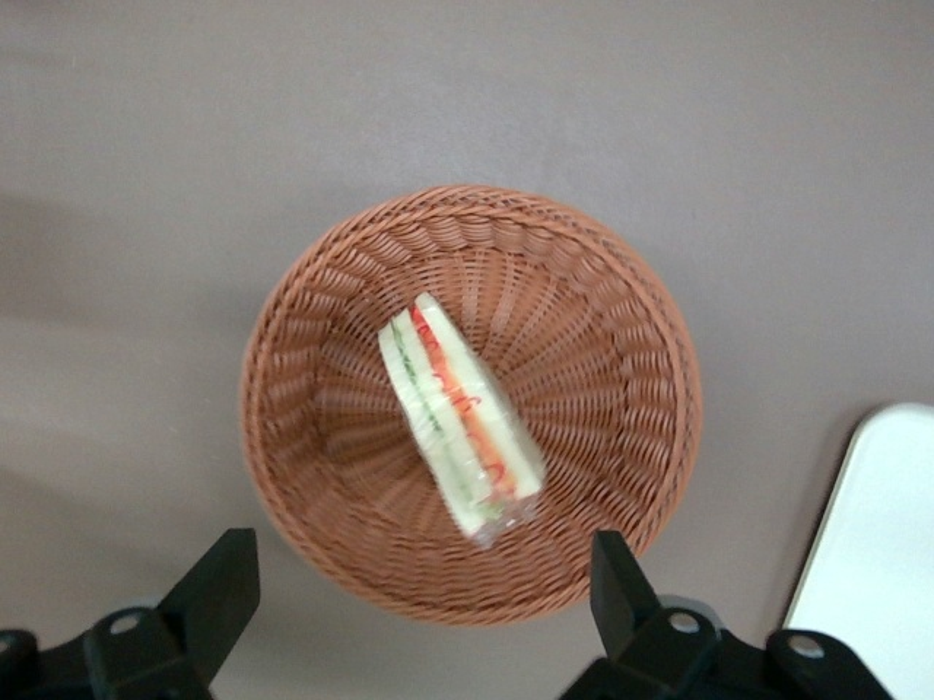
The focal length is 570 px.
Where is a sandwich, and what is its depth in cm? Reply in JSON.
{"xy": [460, 416], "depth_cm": 31.4}
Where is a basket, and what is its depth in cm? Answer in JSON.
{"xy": [613, 366], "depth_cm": 39.3}
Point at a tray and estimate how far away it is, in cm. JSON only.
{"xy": [876, 554], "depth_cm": 43.6}
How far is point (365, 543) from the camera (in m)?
0.405
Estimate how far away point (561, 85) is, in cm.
36.9
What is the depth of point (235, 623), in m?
0.134
